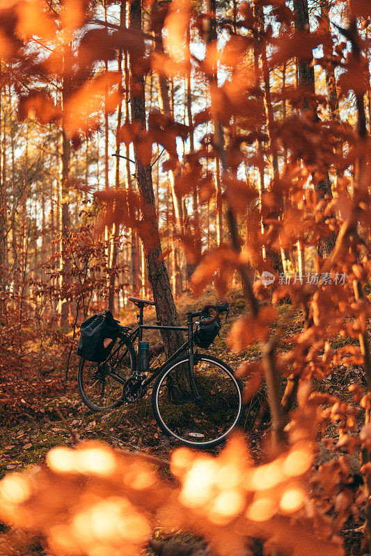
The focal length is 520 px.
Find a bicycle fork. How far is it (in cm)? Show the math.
Location: (192, 362)
Edge pixels: (188, 317), (196, 402)
Span in the image = sqrt((196 - 188)^2 + (402 - 317)^2) = 85 px
Actual span: about 62.3 cm
Distance = focal length * actual span / span in the image = 520 * 62.3 / 85 = 381.1 cm
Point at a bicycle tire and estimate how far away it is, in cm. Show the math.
Location: (203, 407)
Edge pixels: (159, 427), (239, 379)
Span in the image = sqrt((239 - 159)^2 + (427 - 379)^2) = 93 px
Actual span: about 69.2 cm
Distance = focal length * actual span / span in the image = 520 * 69.2 / 93 = 386.9 cm
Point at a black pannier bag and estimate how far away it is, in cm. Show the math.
Location: (97, 336)
Edge pixels: (87, 359), (109, 311)
Span in the image = sqrt((109 - 87)^2 + (359 - 311)^2) = 53 px
Actual span: about 43.7 cm
Distance = focal length * actual span / span in the image = 520 * 43.7 / 53 = 428.8 cm
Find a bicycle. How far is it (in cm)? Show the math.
Location: (170, 401)
Edge pixels: (81, 359), (242, 408)
Span in the image = sqrt((242 - 81)^2 + (408 - 359)^2) = 168 px
Actual span: about 130.0 cm
Distance = focal length * actual span / span in the image = 520 * 130.0 / 168 = 402.4 cm
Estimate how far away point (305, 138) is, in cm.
188.5
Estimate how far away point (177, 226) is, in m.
2.005
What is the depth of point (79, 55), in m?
1.837
